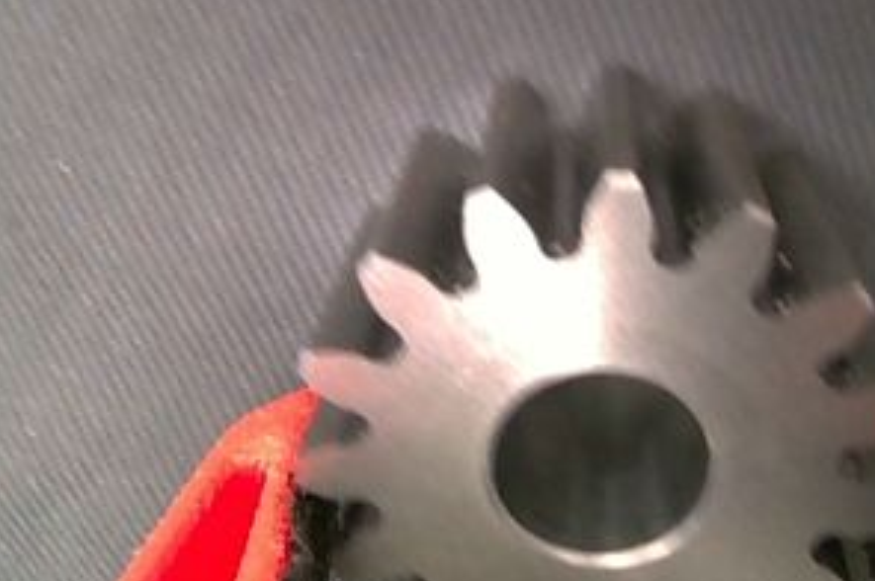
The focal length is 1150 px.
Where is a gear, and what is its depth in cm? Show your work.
Pixel: (615, 446)
Opposite edges: (364, 258), (855, 539)
Apparent span = √((855 - 364)² + (539 - 258)²) = 566 px
Physical span ≈ 4.0 cm
Distance from the camera = focal length · physical span / apparent span = 1150 · 4.0 / 566 = 8.1 cm
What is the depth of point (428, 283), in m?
0.08
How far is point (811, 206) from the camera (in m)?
0.09
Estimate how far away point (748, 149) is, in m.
0.09
